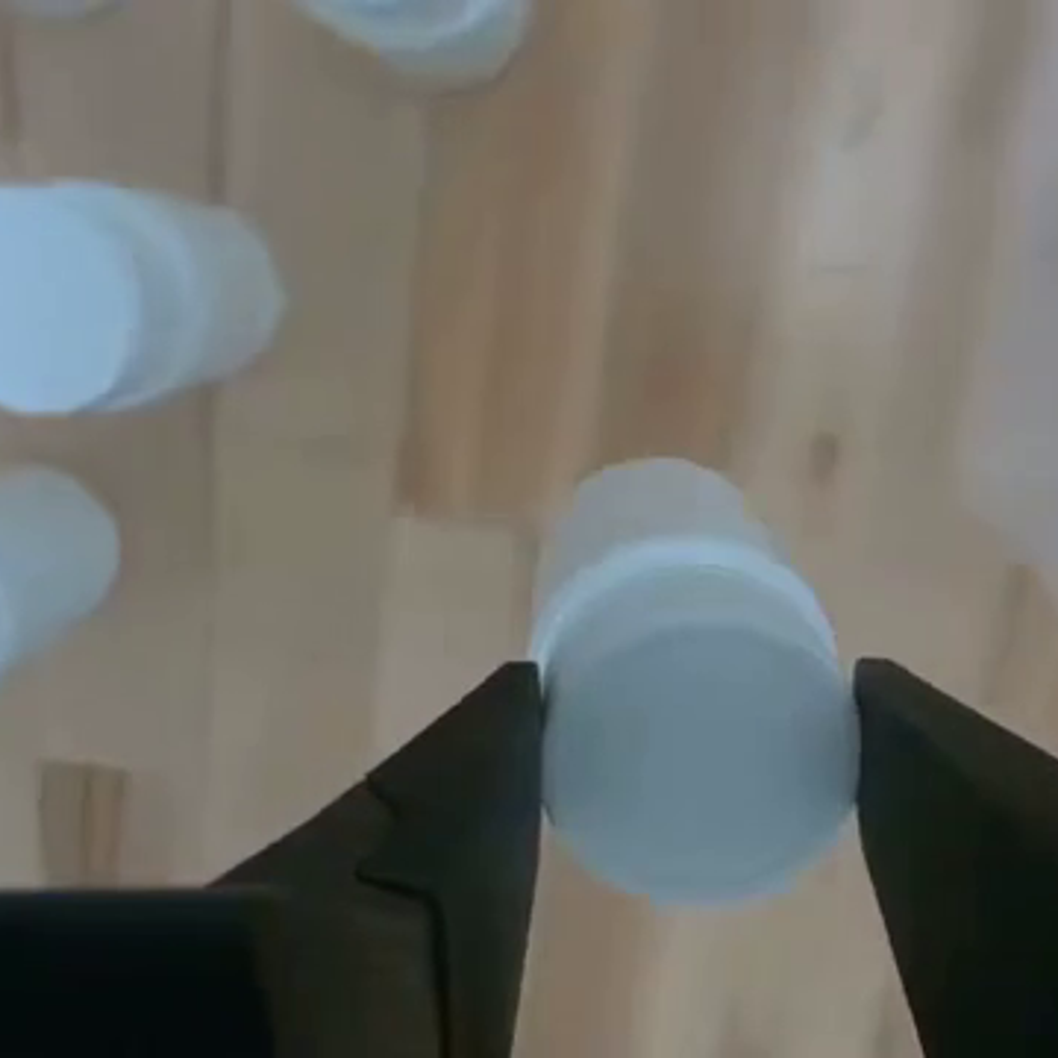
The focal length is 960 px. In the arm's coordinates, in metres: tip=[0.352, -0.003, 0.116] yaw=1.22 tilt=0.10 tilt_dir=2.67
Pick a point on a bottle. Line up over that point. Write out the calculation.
Bottle: pixel (689, 700)
Going straight down, the gripper lands at: (697, 696)
Offset right in the image ≈ -0.003 m
Offset up in the image ≈ 0.004 m
Image right, in the arm's axes = (cos(yaw), sin(yaw)) = (cos(1.22), sin(1.22)) = (0.344, 0.939)
Image up, in the arm's axes = (-sin(yaw), cos(yaw)) = (-0.939, 0.344)
Move = offset right × image right + offset up × image up = -0.003 × (0.344, 0.939) + 0.004 × (-0.939, 0.344) = (-0.005, -0.001) m
Target = tip + move = (0.352, -0.003) + (-0.005, -0.001) = (0.347, -0.004) m
Distance to move = √((-0.005)² + (-0.001)²) = 0.005 m
Already lined up (within 0.02 m)? 0.005 < 0.02, so yes
